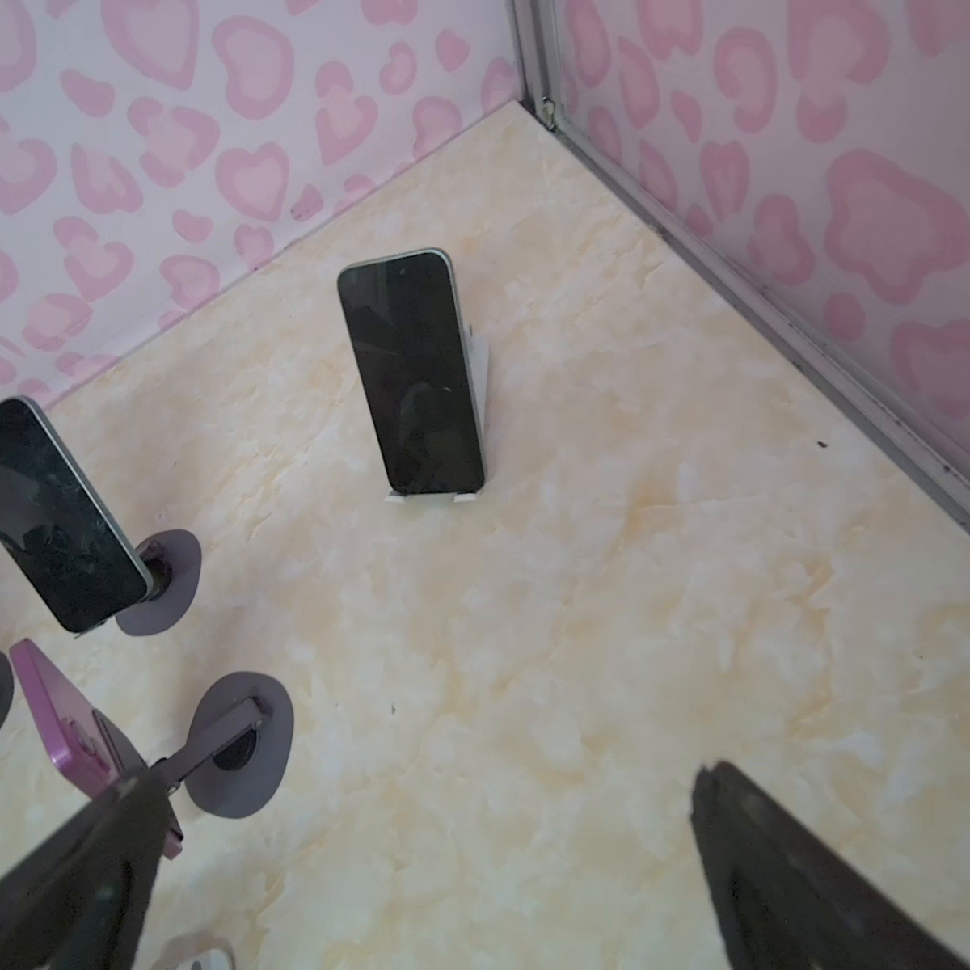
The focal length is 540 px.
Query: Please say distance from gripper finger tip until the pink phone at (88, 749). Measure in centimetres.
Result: 20.8
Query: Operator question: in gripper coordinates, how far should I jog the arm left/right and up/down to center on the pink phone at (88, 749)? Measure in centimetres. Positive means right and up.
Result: -14.3, -11.2
